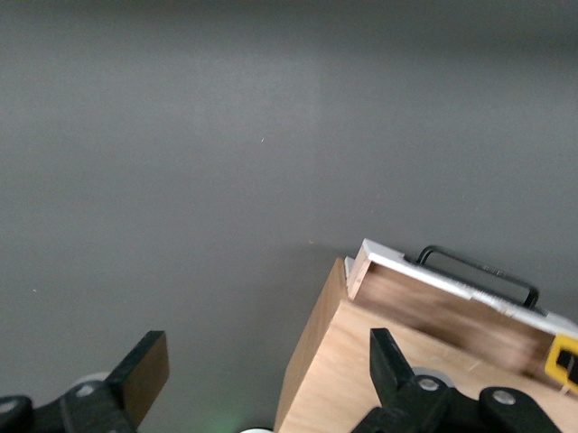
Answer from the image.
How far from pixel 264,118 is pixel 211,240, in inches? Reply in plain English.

About 9.7 inches apart.

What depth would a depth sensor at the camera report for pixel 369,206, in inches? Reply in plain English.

The depth is 24.6 inches.

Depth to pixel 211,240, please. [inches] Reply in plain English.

It's roughly 26.4 inches from the lens.

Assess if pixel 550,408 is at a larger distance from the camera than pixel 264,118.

no

